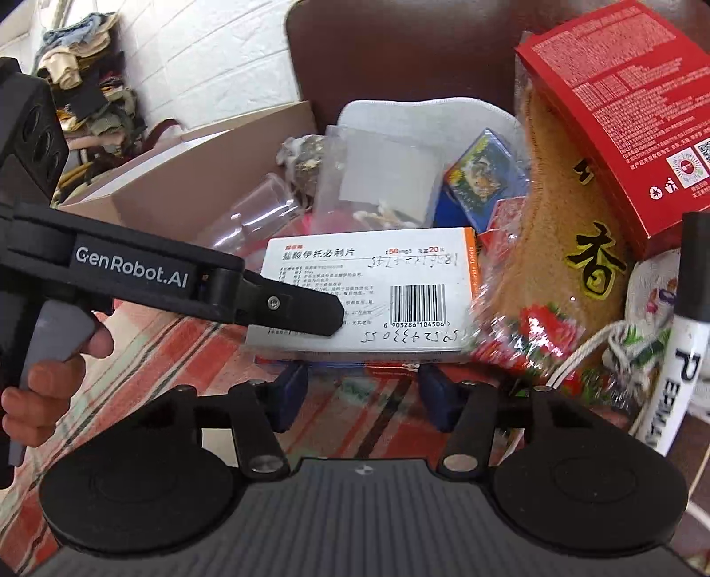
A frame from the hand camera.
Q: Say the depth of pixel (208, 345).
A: Estimated at 9 inches.
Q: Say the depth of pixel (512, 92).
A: Estimated at 9 inches.
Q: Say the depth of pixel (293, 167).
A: Estimated at 12 inches.
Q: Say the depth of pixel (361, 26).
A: Estimated at 10 inches.
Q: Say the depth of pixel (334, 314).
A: Estimated at 6 inches.
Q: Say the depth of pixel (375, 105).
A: Estimated at 12 inches.
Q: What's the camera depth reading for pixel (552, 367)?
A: Maybe 4 inches.
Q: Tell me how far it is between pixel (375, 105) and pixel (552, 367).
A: That's roughly 12 inches.
